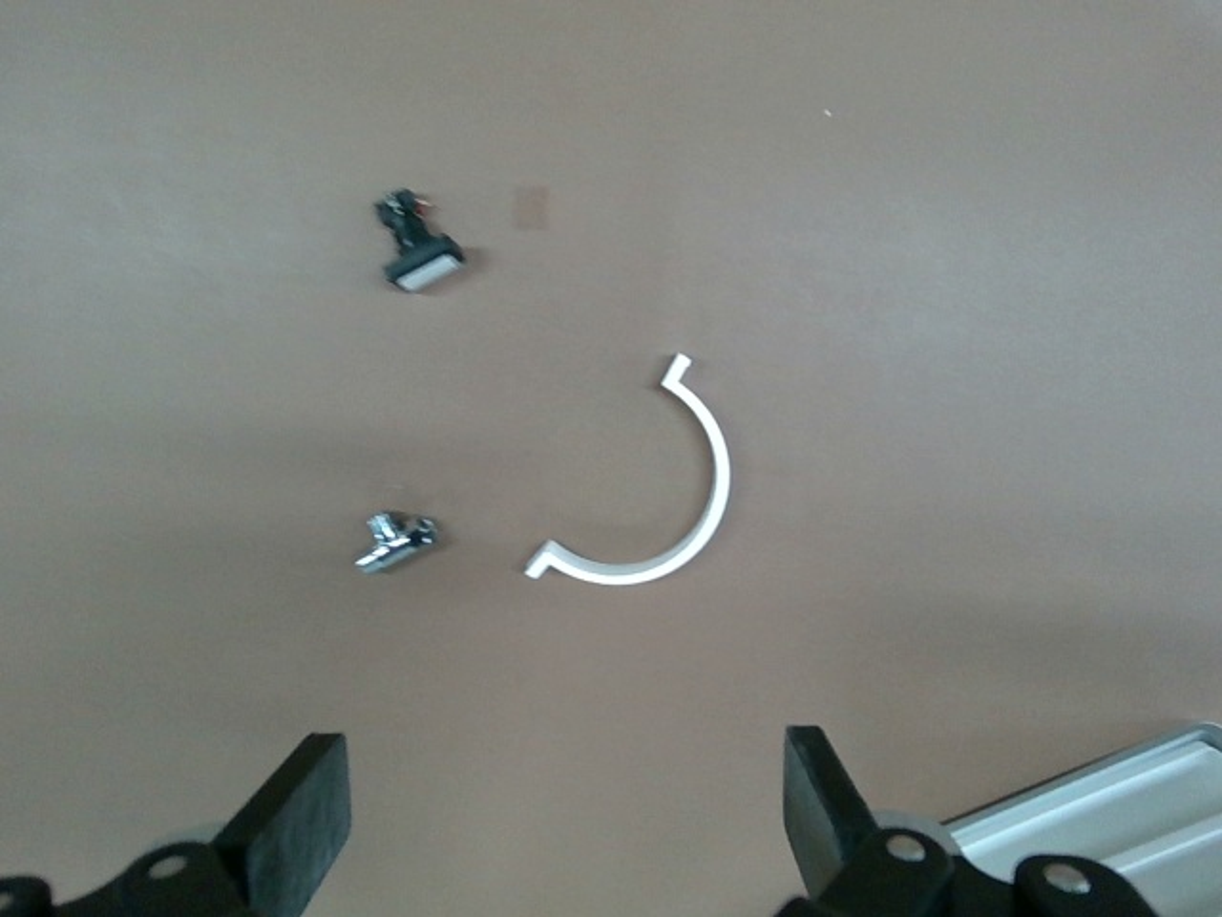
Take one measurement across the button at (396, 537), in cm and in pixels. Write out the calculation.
Actual size: about 3.7 cm
Edges: (396, 512), (396, 562)
Size in the image = 562 - 512 = 50 px
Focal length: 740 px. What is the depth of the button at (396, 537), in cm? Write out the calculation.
Distance from the camera = focal length * actual size / size in the image = 740 * 3.7 / 50 = 54.8 cm
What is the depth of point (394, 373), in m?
0.542
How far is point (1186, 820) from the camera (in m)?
0.535
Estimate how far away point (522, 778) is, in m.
0.589
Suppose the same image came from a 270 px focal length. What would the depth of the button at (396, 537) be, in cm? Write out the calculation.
Distance from the camera = focal length * actual size / size in the image = 270 * 3.7 / 50 = 20.0 cm
